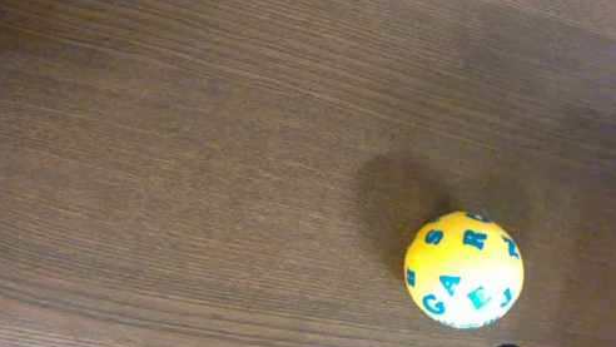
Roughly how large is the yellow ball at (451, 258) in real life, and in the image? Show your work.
Actual size ~ 6.2 cm
Opposite edges: (422, 229), (505, 312)
Size in the image = sqrt((505 - 422)**2 + (312 - 229)**2) = 117 px
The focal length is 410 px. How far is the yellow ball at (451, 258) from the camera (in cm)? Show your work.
Distance = focal length * actual size / size in the image = 410 * 6.2 / 117 = 21.7 cm
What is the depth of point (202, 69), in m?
0.262
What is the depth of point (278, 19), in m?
0.271
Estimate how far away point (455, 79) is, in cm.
28.5
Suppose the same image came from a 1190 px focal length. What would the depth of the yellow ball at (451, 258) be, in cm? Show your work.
Distance = focal length * actual size / size in the image = 1190 * 6.2 / 117 = 63.1 cm
